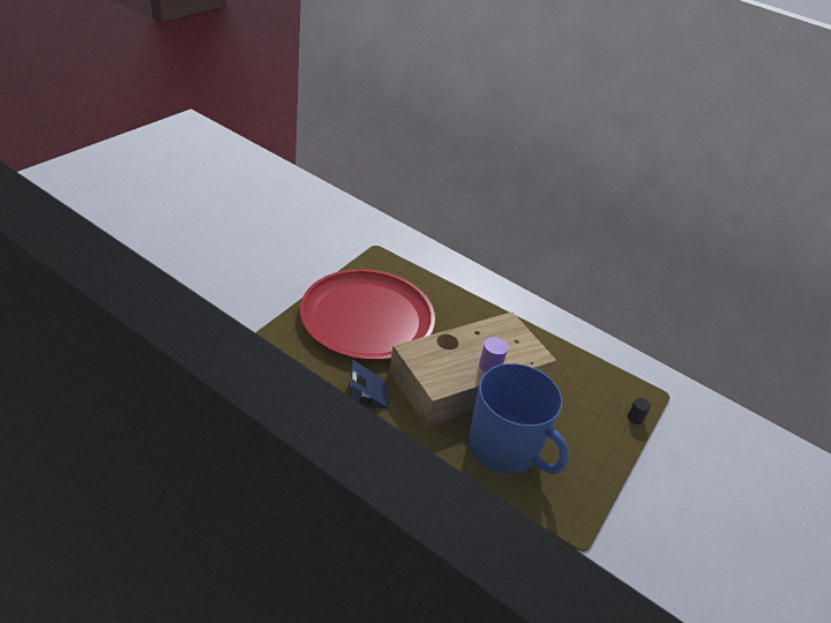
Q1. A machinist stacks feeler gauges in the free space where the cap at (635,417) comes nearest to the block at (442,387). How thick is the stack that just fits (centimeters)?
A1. around 10.3 centimeters

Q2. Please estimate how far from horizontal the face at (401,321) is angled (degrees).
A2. around 0°

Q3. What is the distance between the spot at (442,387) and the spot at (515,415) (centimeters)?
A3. around 10.0 centimeters

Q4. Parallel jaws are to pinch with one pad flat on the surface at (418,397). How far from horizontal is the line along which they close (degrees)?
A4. around 0°

